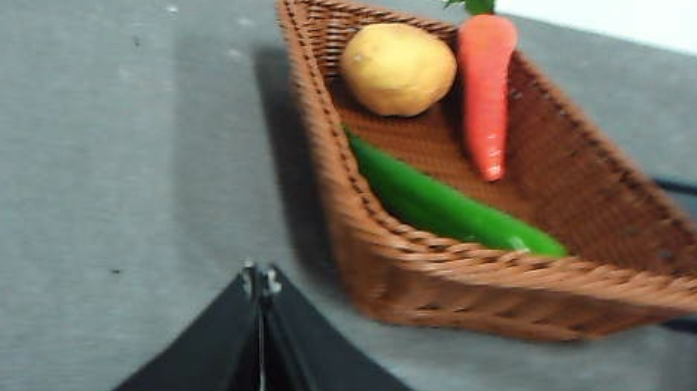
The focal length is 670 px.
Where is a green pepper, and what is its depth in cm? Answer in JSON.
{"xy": [452, 208], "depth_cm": 34.0}
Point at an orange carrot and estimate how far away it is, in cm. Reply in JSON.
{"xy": [487, 91], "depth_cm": 46.0}
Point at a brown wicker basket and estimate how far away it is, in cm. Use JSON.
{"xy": [399, 262], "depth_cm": 26.1}
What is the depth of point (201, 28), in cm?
54.8
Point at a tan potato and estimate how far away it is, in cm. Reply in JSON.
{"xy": [396, 67], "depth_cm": 43.7}
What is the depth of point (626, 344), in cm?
35.1
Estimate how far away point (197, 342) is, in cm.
9.7
